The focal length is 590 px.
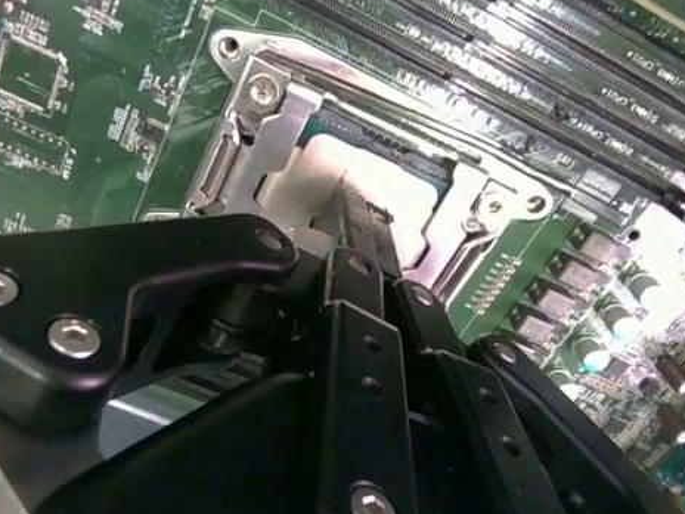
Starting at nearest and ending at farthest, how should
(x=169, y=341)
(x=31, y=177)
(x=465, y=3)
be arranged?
(x=169, y=341) < (x=465, y=3) < (x=31, y=177)

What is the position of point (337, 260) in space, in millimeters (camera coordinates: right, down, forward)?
(-1, 1, 118)

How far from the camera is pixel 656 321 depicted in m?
0.191

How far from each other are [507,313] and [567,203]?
0.131 feet

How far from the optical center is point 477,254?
0.174 m

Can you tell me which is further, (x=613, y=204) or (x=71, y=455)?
(x=613, y=204)

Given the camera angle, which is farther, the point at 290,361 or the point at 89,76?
the point at 89,76

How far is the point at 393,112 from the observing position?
154 mm

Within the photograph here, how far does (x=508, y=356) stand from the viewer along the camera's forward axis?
120mm

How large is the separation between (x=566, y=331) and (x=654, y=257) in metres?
0.035

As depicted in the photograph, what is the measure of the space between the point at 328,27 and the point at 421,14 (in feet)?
0.076

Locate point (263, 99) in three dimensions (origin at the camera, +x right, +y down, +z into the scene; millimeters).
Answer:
(-20, -40, 149)

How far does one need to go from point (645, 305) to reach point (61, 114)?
17.7 centimetres

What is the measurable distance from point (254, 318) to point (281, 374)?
0.071 ft

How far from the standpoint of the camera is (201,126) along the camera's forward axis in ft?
0.520

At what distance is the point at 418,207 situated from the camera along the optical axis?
16.4cm

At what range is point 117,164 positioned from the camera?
16.3 cm

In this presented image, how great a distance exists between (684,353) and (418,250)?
100mm

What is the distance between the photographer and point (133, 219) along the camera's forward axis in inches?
6.72

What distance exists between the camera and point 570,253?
0.177 meters

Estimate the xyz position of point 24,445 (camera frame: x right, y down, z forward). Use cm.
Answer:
(-3.6, 2.1, 6.4)

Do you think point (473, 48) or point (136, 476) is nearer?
point (136, 476)

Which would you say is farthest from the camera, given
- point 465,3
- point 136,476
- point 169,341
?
point 465,3
